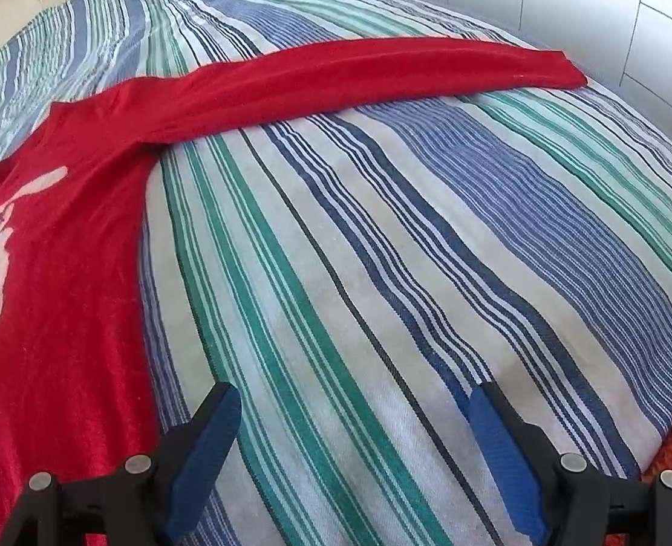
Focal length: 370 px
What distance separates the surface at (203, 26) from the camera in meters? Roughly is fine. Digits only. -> 0.42
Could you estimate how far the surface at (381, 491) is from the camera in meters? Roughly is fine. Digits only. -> 0.10
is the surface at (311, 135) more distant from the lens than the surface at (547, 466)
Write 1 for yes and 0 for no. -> 1
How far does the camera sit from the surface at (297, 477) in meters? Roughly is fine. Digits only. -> 0.11
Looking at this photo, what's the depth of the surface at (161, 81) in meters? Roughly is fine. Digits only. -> 0.31
